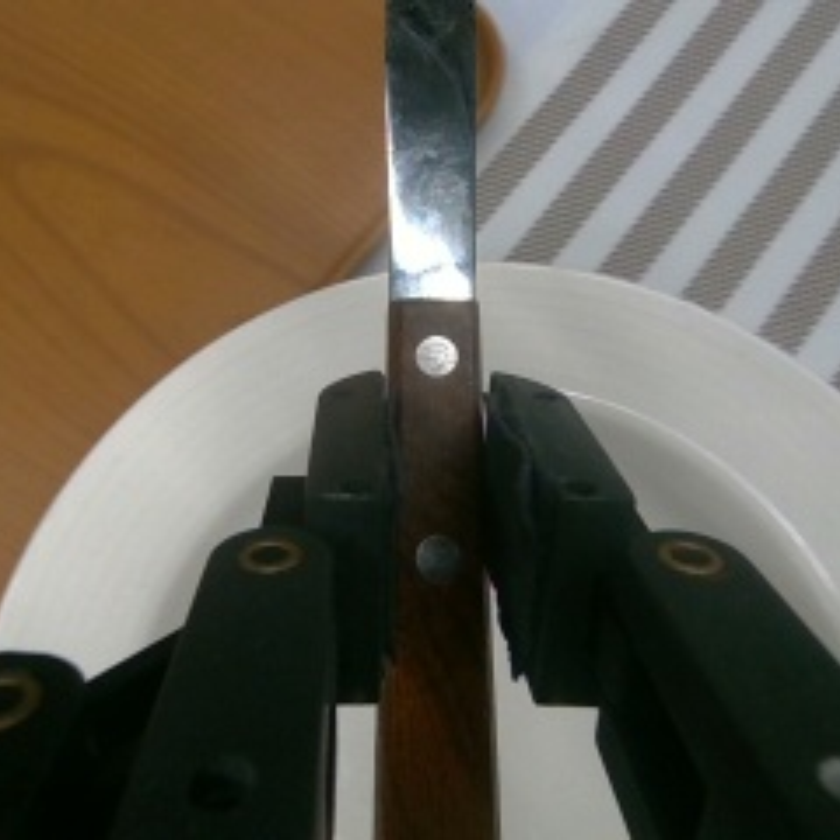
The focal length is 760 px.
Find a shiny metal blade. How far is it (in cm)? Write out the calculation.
Position in the image: (446, 106)
Edges: (390, 150), (474, 150)
Size in the image = 474 − 390 = 84 px
Real size ≈ 1.1 cm
Depth = focal length × real size ÷ size in the image = 760 × 1.1 ÷ 84 = 10.0 cm
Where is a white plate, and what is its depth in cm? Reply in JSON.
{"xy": [757, 463], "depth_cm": 16.6}
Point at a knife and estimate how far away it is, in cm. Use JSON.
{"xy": [435, 729], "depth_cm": 8.7}
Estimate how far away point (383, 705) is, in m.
0.088
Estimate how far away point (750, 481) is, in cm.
16.7
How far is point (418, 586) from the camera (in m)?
0.091
